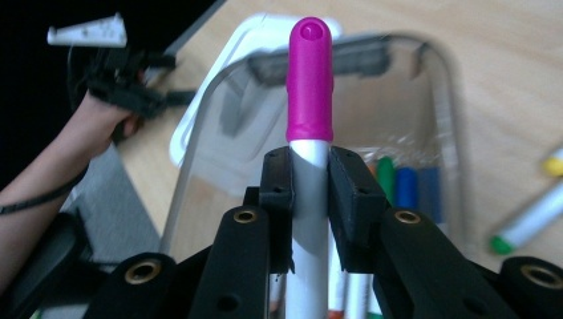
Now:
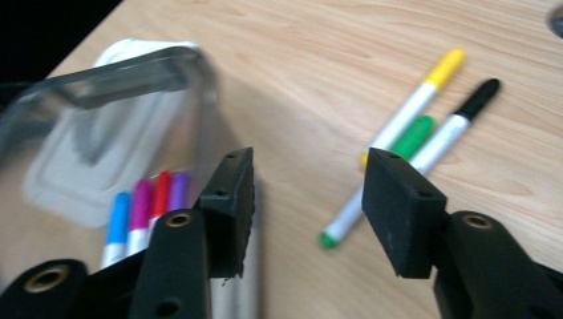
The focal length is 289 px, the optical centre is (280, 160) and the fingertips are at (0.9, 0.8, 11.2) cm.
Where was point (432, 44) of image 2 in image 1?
out of view
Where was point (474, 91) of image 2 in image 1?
out of view
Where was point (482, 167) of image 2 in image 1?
out of view
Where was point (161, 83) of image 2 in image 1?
[366, 66]
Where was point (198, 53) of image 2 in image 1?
[424, 42]
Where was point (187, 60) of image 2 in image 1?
[410, 47]
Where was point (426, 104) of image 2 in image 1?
out of view
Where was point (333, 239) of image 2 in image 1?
[511, 246]
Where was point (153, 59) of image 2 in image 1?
[371, 43]
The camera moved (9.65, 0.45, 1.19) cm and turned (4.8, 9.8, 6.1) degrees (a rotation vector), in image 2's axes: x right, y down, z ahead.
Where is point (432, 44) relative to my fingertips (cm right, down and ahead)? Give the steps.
Match in image 1: out of view, so can't triangulate
Depth ≈ 27.3 cm
Right of the camera = (x − centre x) × depth ÷ focal length = (432 − 280) × 27.3 ÷ 289 = 14.4 cm
Down from the camera = (y − centre y) × depth ÷ focal length = (44 − 160) × 27.3 ÷ 289 = -11.0 cm
From the fingertips = (right, down, depth) − fingertips = (14.4, -11.0, 27.3) − (0.9, 0.8, 11.2) = (13.5, -11.8, 16.1) cm
Is that point where the fingertips would close? no
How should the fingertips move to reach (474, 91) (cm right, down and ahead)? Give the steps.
Match in image 1: out of view, so can't triangulate
Depth ≈ 23.1 cm
Right of the camera ≈ 15.7 cm
Down from the camera ≈ -5.6 cm
From the fingertips = (right, down, depth) − fingertips = (15.7, -5.6, 23.1) − (0.9, 0.8, 11.2) = (14.8, -6.4, 11.9) cm
Is that point where the fingertips would close? no
